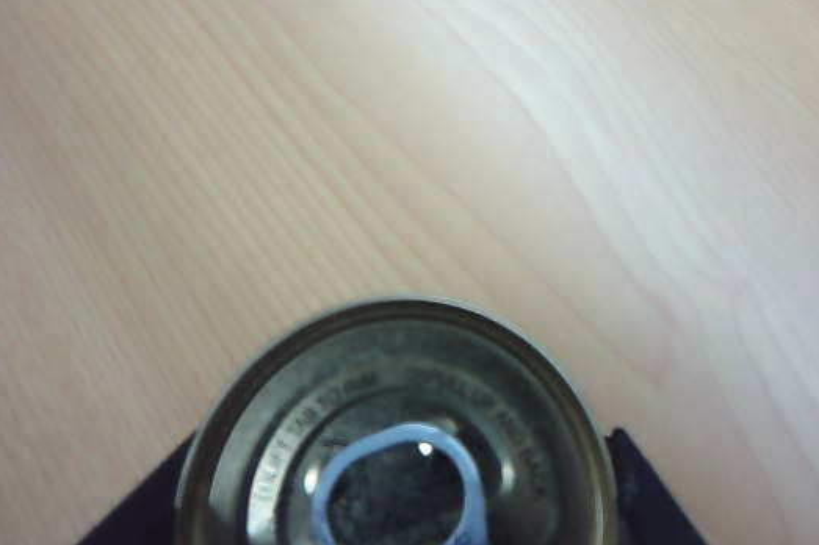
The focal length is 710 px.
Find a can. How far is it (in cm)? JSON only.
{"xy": [451, 418], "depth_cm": 9.1}
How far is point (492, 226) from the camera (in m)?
0.207
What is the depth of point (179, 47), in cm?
22.7
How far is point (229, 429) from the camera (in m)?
0.090
